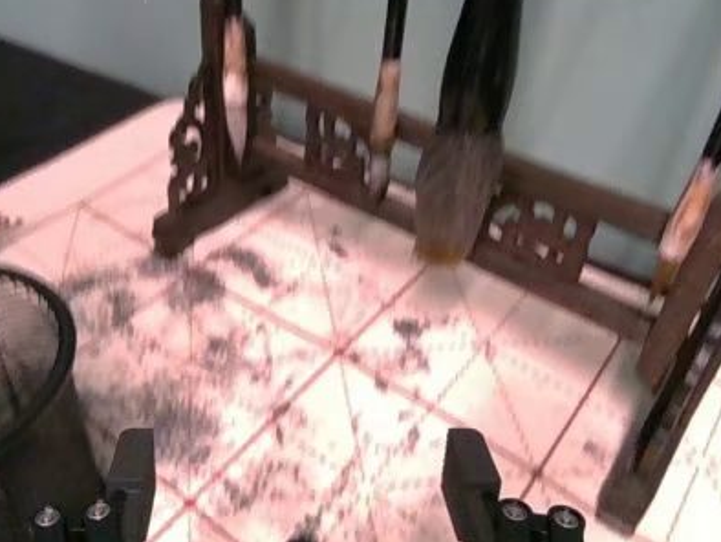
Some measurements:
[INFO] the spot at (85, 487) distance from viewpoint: 0.250 metres
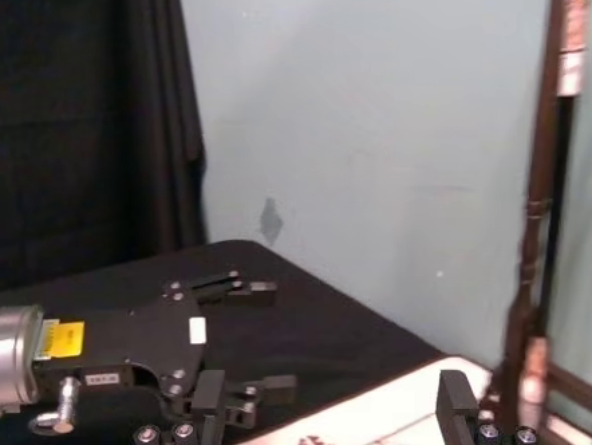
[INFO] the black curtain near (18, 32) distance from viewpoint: 0.773 metres
